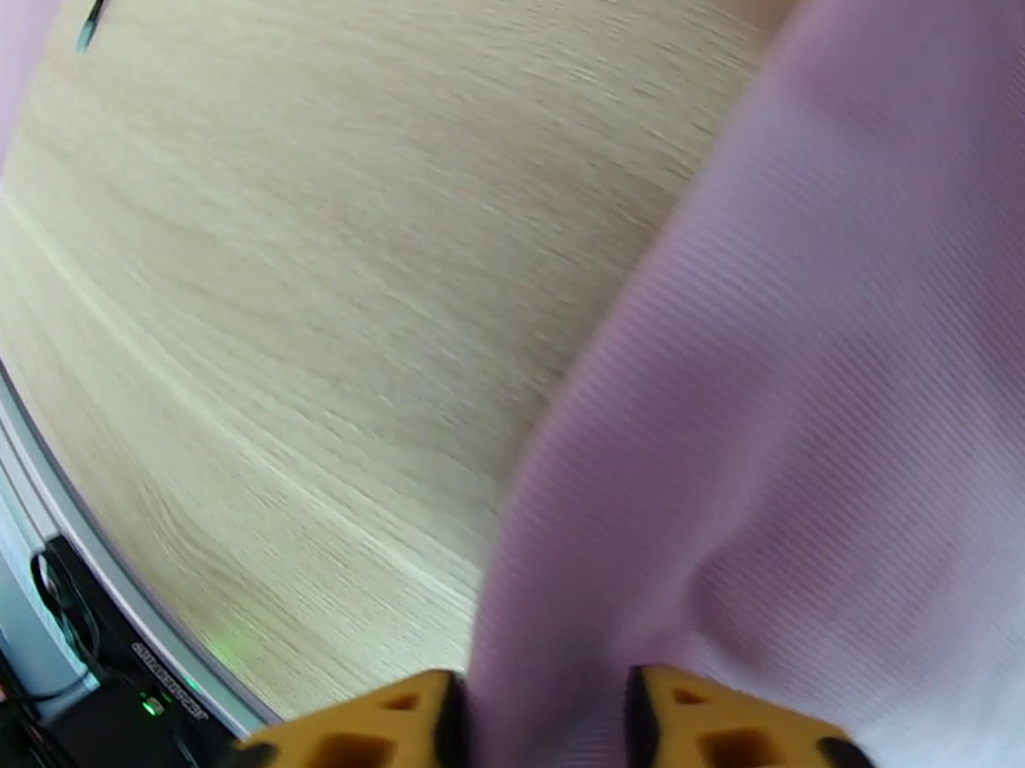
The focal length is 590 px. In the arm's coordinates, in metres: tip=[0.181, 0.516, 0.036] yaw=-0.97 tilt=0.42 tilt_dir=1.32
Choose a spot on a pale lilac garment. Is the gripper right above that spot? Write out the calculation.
Pale lilac garment: at (795, 486)
Spot straight below the gripper: (554, 695)
Error right in the image ≈ 0.037 m
Error up in the image ≈ 0.033 m
Image right, in the arm's axes = (cos(yaw), sin(yaw)) = (cos(-0.97), sin(-0.97)) = (0.565, -0.825)
Image up, in the arm's axes = (-sin(yaw), cos(yaw)) = (0.825, 0.565)
Move = error right × image right + error up × image up = 0.037 × (0.565, -0.825) + 0.033 × (0.825, 0.565) = (0.048, -0.012) m
Goal = tip + move = (0.181, 0.516) + (0.048, -0.012) = (0.229, 0.504) m
Length of the move = √(0.048² + (-0.012)²) = 0.049 m
Lined up (within 0.02 m)? 0.049 ≥ 0.02, so no
